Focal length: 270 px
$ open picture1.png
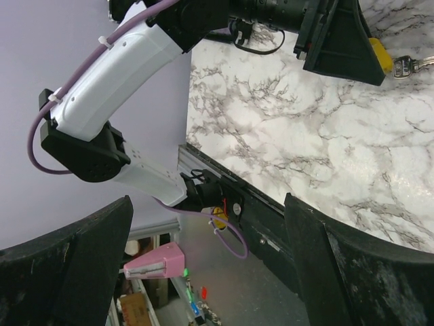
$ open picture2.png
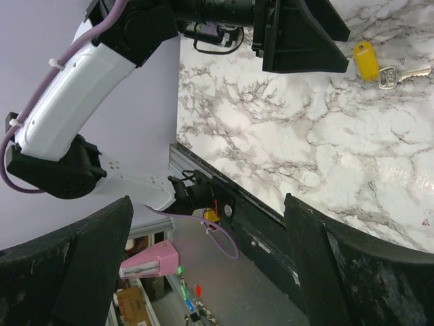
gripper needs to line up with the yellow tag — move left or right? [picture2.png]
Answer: Right.
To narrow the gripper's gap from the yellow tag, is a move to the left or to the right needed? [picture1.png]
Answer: Right.
